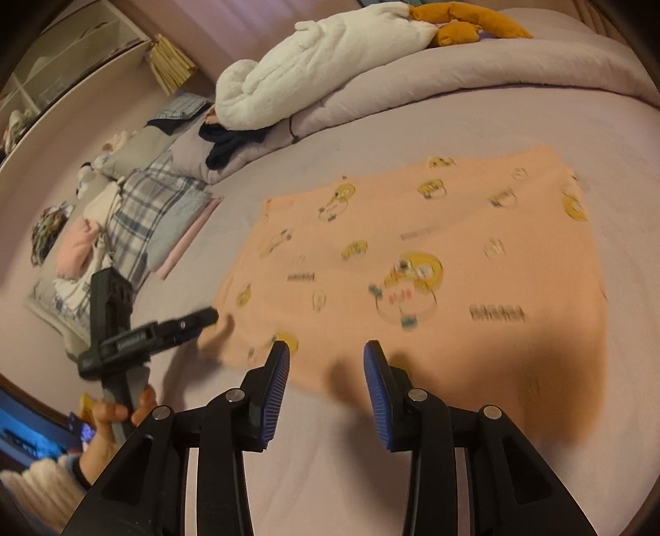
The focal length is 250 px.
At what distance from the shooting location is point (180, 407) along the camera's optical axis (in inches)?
8.74

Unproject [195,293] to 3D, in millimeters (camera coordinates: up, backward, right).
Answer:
(-19, -349, -204)

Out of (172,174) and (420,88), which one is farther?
(172,174)

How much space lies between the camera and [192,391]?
22.8 centimetres

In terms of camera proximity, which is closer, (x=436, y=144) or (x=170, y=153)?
(x=436, y=144)

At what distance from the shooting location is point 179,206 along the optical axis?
0.491 m

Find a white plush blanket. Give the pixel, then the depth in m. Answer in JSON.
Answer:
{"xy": [313, 66], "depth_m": 0.284}

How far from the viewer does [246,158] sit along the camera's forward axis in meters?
0.536

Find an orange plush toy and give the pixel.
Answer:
(466,20)

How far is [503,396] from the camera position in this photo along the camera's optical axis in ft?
0.296

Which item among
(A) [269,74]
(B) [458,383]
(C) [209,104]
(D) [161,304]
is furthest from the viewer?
(C) [209,104]

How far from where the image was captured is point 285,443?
149mm

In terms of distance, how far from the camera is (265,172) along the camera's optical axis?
488 mm

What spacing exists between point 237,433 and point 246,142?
0.583 meters

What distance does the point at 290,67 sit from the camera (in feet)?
0.960

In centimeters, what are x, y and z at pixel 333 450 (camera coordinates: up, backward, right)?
(-10.5, -13.1, 0.3)

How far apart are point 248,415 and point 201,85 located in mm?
1381

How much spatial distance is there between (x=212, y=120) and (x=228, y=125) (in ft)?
0.235

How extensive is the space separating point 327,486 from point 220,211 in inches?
20.75
